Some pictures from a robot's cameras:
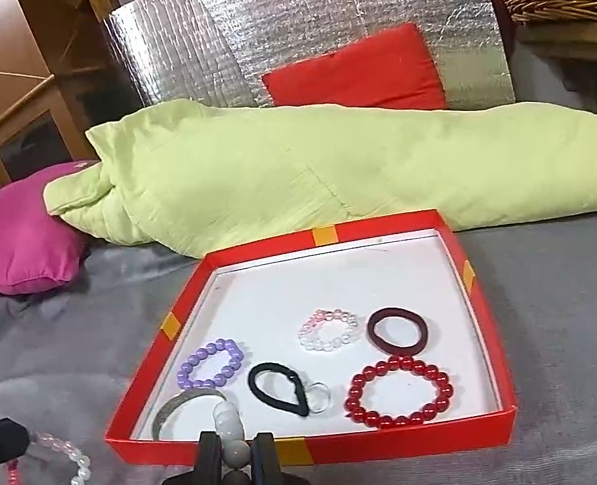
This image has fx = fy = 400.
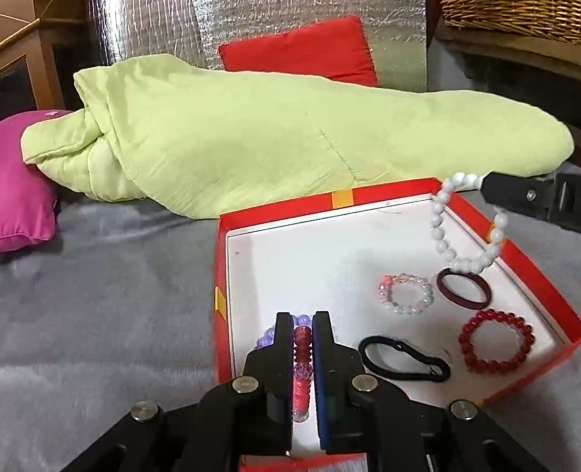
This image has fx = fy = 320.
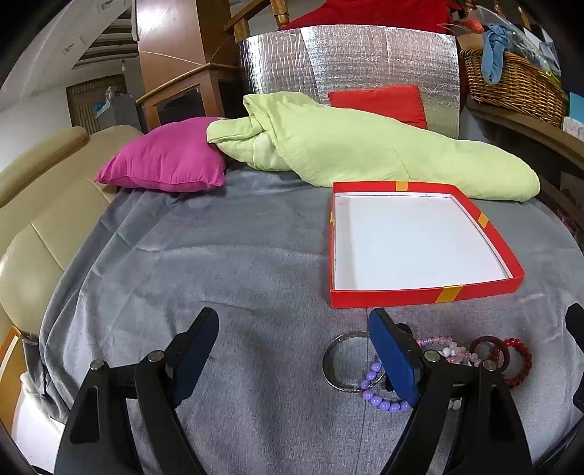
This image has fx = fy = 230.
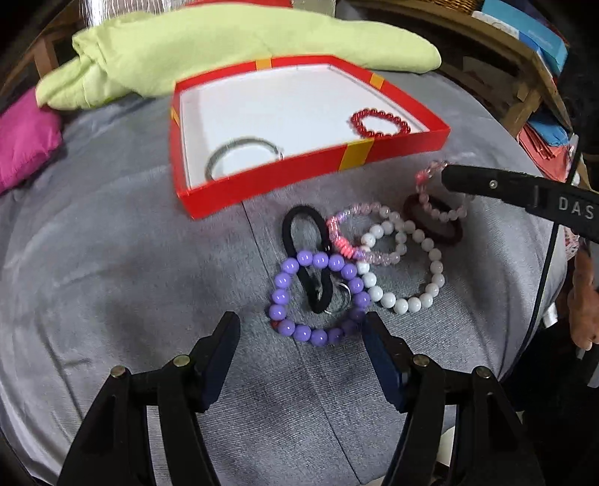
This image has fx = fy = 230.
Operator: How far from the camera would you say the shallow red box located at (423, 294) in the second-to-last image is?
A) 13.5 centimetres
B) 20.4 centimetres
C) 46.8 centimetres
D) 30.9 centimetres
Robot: B) 20.4 centimetres
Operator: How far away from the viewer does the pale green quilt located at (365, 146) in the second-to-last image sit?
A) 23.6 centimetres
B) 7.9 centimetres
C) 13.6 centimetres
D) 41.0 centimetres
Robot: D) 41.0 centimetres
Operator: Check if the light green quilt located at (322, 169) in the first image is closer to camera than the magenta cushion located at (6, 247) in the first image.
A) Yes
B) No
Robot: A) Yes
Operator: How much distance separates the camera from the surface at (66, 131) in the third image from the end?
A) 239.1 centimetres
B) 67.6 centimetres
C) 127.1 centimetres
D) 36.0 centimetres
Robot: D) 36.0 centimetres
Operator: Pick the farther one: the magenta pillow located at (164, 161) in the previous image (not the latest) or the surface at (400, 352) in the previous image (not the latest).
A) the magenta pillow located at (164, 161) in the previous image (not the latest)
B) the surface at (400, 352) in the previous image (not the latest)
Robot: A) the magenta pillow located at (164, 161) in the previous image (not the latest)
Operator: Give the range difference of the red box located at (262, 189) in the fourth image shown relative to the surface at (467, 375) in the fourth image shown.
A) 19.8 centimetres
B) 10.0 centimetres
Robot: B) 10.0 centimetres
